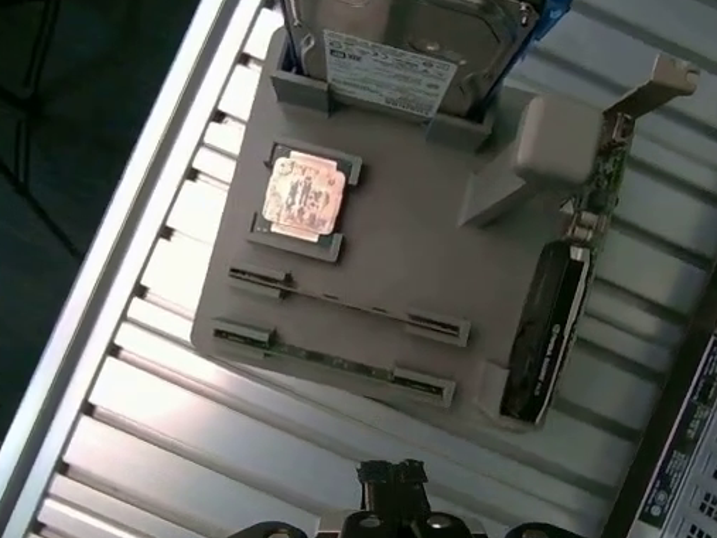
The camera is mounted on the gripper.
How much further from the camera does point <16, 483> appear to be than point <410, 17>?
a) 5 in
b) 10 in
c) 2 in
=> a
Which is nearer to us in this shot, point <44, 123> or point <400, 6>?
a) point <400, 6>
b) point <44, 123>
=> a
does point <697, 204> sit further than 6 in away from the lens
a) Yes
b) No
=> a
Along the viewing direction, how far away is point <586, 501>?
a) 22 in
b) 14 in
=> b
